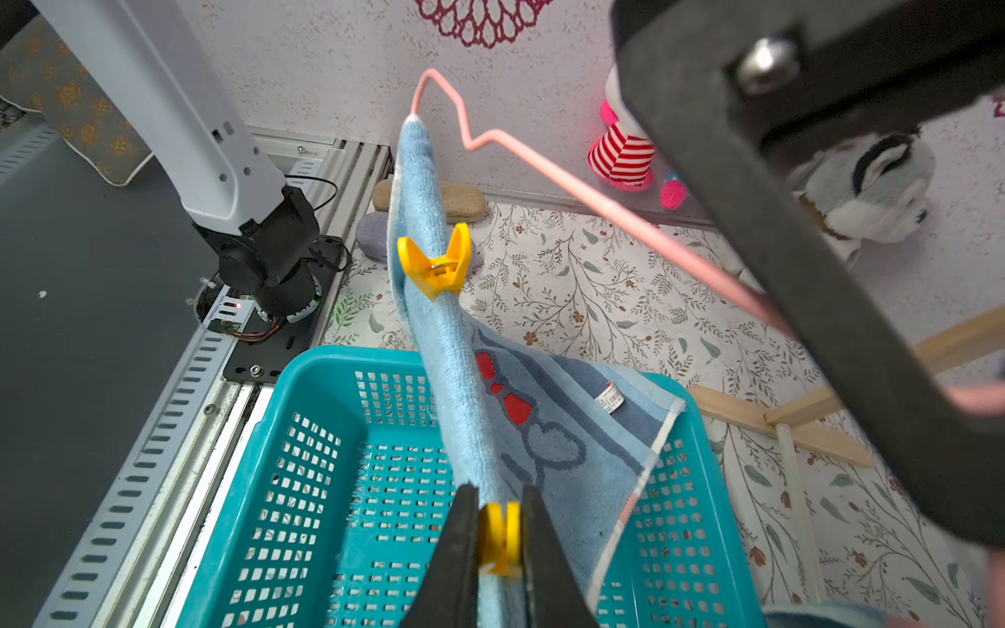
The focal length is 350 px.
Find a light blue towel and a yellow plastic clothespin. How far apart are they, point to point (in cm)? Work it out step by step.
Light blue towel: at (525, 426), depth ≈ 33.8 cm
Yellow plastic clothespin: at (441, 273), depth ≈ 13.9 cm
Difference in the image plane ≈ 12.9 cm
Depth difference = 33.8 − 13.9 = 19.9 cm
Distance = √(difference in the image plane² + depth difference²) = √(12.9² + 19.9²) = 23.7 cm
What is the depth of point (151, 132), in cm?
23.1
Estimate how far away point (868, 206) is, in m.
0.399
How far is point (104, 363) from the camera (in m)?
0.366
